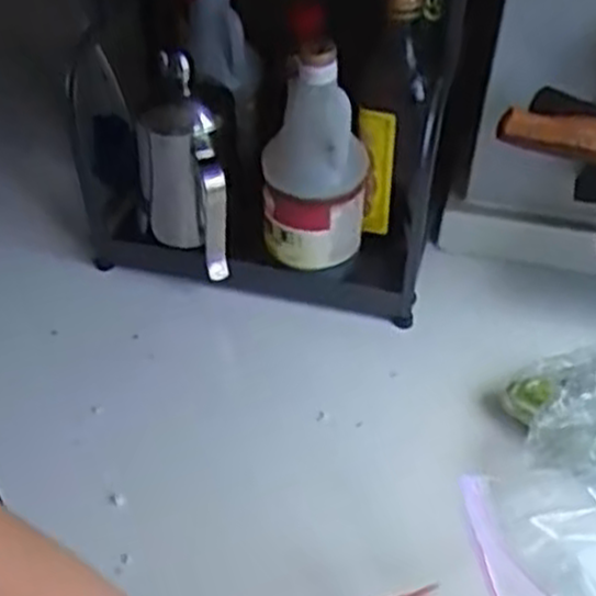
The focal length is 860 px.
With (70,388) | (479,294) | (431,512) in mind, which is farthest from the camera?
(479,294)

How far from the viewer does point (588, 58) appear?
0.704 m

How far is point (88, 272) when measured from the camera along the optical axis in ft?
2.681

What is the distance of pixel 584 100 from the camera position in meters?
0.705

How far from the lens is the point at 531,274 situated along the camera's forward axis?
83.0cm

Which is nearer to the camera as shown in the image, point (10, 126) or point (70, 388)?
point (70, 388)

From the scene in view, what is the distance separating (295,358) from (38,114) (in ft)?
1.260

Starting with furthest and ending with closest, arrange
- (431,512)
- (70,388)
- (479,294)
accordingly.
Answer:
(479,294)
(70,388)
(431,512)

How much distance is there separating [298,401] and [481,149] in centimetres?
28.3

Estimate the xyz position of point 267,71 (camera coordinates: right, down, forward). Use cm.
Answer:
(-2.9, -20.2, 80.1)

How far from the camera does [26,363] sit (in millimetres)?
735

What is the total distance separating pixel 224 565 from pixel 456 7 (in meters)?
0.461

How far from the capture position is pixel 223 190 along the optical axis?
0.714 m

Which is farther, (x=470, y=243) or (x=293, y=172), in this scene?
(x=470, y=243)

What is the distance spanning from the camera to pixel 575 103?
0.702 meters

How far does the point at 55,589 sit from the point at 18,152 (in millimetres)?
617

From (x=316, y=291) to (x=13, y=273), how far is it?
30.4cm

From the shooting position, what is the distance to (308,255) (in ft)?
2.493

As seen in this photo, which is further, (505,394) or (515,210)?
(515,210)

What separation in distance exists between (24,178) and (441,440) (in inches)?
20.16

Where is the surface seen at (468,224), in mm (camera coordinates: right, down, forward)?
(158, -67, 830)

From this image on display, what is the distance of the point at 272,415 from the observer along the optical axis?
27.40 inches

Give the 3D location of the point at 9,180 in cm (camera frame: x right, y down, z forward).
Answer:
(-30.4, -12.2, 90.1)
